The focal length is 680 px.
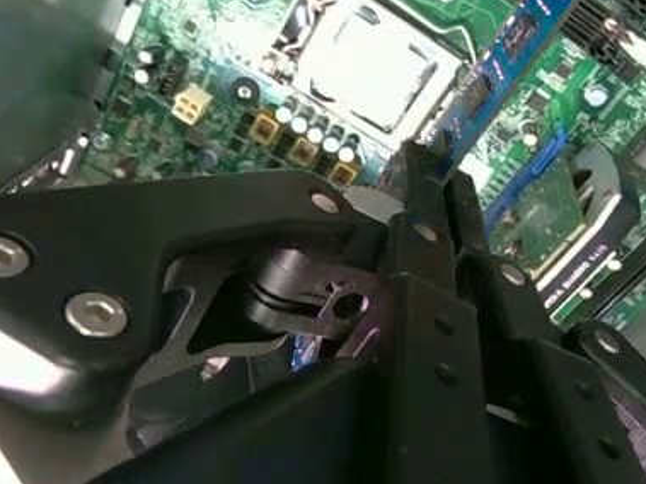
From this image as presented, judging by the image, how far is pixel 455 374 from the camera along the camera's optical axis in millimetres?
86

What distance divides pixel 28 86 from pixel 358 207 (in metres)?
0.156

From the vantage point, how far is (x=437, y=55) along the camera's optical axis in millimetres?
247

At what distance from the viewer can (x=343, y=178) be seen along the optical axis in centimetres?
27.9

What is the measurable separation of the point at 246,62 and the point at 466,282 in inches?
6.72

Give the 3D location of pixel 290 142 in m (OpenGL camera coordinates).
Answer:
(-0.013, 0.041, -0.282)

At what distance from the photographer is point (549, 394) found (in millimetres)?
92

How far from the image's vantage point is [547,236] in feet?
0.704

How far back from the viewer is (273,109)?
0.902 feet

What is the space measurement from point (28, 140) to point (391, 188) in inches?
6.78

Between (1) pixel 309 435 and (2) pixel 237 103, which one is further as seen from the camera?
(2) pixel 237 103

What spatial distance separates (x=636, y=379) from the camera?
0.365ft

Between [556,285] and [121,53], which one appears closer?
[556,285]

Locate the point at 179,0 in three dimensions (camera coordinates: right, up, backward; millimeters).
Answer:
(-55, 93, -263)

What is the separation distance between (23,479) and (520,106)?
226mm

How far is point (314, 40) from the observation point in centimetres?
25.4

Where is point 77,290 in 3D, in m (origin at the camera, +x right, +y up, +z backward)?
(-0.027, -0.005, -0.077)

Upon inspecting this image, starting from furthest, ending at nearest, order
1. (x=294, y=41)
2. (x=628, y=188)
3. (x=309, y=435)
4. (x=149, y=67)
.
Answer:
1. (x=149, y=67)
2. (x=294, y=41)
3. (x=628, y=188)
4. (x=309, y=435)

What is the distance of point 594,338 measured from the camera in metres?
0.118

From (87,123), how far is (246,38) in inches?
3.42

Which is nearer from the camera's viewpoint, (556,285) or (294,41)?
(556,285)

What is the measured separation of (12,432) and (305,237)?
51mm

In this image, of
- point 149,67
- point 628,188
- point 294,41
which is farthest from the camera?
point 149,67
